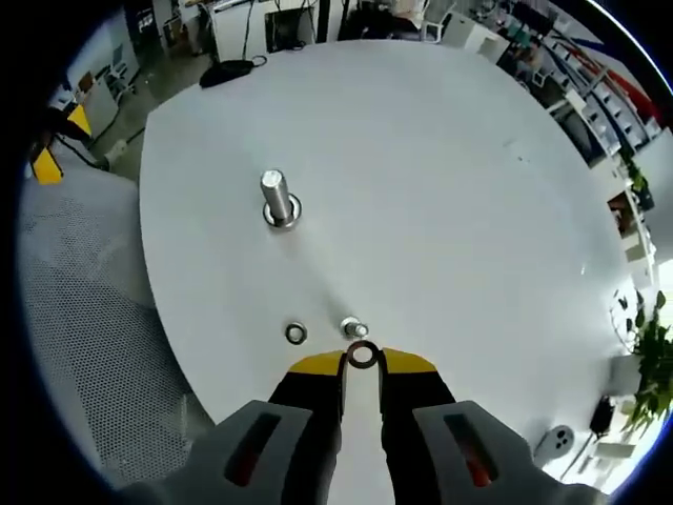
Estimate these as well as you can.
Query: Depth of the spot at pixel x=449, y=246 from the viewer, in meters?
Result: 0.231 m
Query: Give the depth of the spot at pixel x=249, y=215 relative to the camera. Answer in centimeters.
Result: 21.2 cm
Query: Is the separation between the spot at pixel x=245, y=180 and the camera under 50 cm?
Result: Yes
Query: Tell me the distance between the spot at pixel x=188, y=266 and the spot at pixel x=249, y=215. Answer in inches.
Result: 3.4 in
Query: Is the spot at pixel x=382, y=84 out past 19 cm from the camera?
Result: Yes
